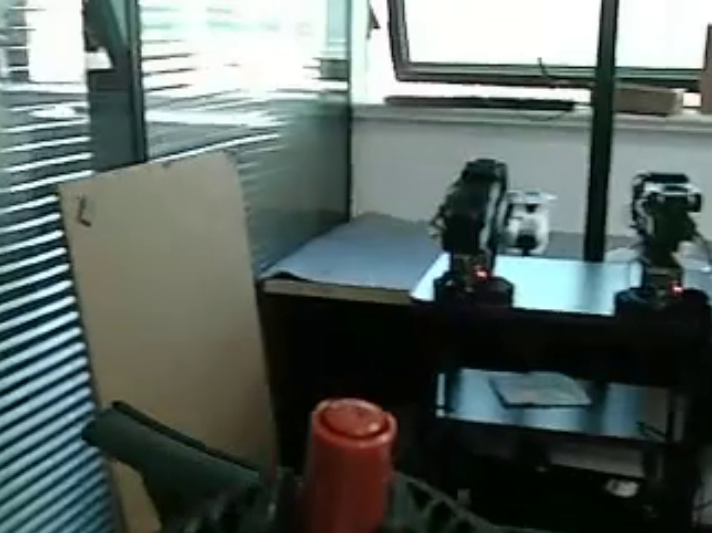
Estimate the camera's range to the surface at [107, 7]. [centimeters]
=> 131.8 cm
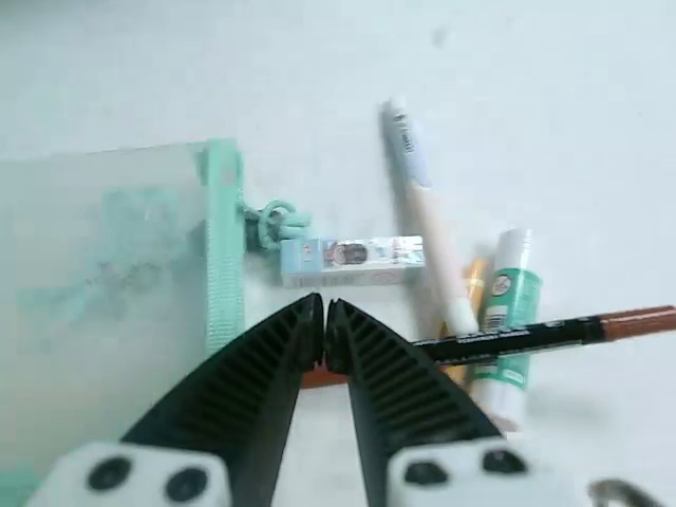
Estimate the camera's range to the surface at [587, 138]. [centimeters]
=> 25.7 cm
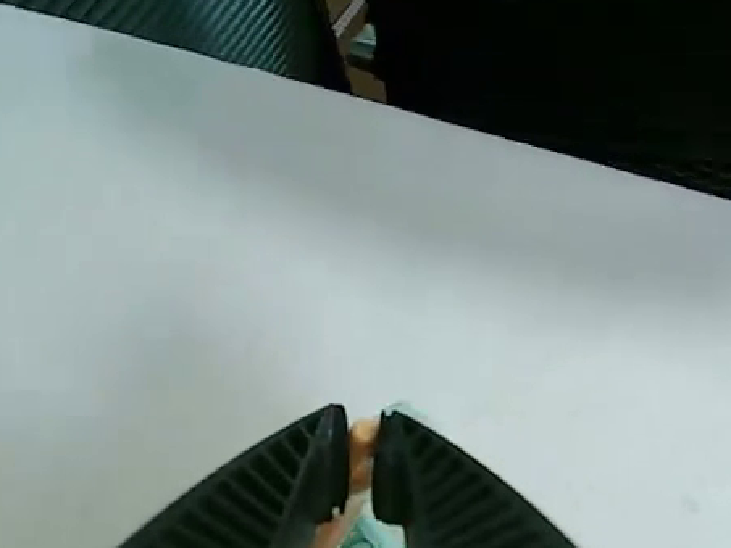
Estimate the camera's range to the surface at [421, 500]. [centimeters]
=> 10.8 cm
